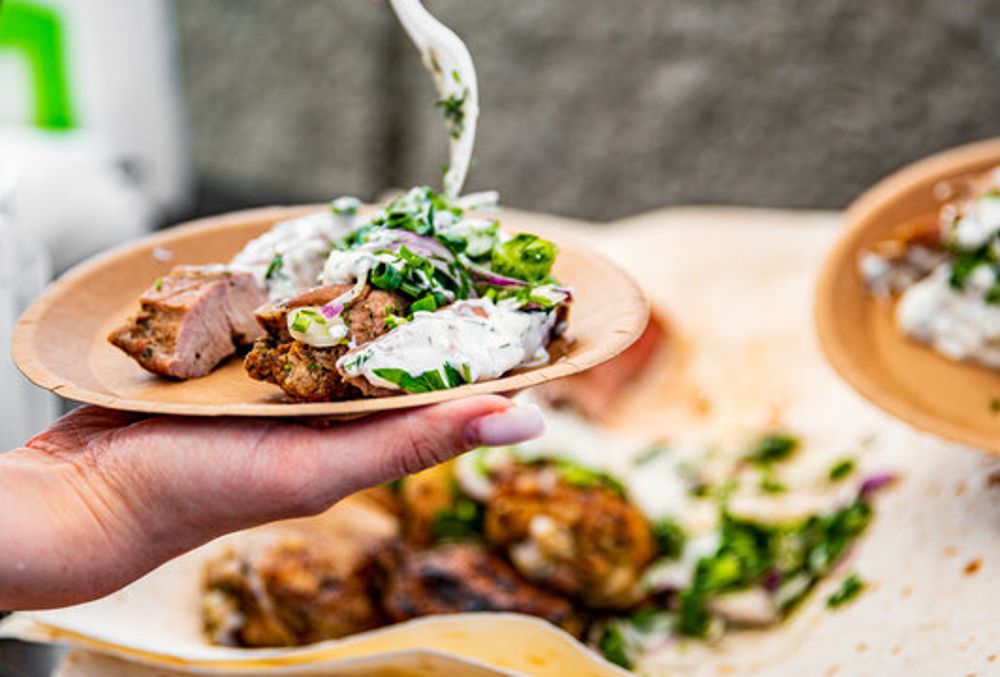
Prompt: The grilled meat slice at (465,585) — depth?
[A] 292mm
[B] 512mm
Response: B

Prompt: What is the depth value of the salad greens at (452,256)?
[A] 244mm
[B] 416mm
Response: B

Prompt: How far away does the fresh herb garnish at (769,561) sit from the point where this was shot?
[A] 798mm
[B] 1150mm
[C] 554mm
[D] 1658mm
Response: C

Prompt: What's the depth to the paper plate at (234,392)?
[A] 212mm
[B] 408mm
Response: B

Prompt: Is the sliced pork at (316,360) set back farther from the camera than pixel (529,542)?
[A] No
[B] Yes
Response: A

